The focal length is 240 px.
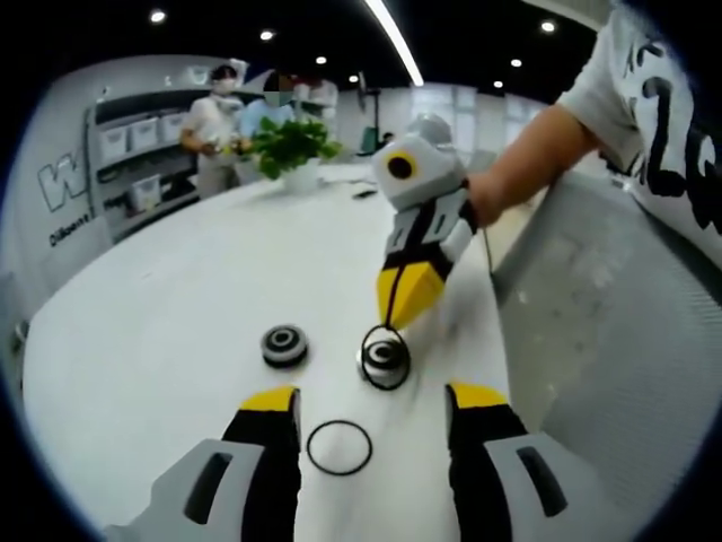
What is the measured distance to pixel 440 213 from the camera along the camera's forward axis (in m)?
0.19

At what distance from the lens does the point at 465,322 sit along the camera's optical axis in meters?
0.24

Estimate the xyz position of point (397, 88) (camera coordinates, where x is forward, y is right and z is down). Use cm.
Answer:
(421.0, 63.0, -432.1)

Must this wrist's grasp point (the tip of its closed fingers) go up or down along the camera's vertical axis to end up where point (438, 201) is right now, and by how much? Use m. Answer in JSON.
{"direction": "up", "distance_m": 0.127}

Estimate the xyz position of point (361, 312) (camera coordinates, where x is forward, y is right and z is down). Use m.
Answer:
(0.254, -0.009, 0.036)

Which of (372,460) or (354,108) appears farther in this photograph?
(354,108)

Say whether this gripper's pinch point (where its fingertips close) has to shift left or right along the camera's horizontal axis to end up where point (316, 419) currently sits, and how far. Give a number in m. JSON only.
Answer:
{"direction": "left", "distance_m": 0.042}

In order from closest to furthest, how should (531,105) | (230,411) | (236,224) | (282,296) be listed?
(230,411), (282,296), (236,224), (531,105)

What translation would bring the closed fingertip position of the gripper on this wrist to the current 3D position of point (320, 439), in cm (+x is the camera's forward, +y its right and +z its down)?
(1.9, -3.7, 5.2)

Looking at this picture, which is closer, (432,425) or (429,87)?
(432,425)

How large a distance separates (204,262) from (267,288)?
0.19 metres

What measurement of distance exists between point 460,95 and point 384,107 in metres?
1.79

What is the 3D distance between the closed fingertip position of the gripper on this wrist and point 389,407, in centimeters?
5.8

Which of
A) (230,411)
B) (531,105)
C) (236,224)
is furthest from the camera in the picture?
(531,105)

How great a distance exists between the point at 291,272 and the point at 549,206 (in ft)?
1.21

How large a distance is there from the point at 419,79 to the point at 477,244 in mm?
5442

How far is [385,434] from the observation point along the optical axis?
0.14 m

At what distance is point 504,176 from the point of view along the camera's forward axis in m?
0.24

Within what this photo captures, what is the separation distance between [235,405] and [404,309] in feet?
0.50

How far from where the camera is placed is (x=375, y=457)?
0.12m

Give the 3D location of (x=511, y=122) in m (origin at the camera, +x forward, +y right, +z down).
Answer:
(3.750, 3.086, -3.394)

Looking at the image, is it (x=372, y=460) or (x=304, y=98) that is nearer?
(x=372, y=460)

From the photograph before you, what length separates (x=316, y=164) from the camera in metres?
0.82

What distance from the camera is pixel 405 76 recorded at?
4005 mm

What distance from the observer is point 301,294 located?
0.928 ft

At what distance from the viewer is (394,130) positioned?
4.70 m

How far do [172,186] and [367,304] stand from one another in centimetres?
248.7
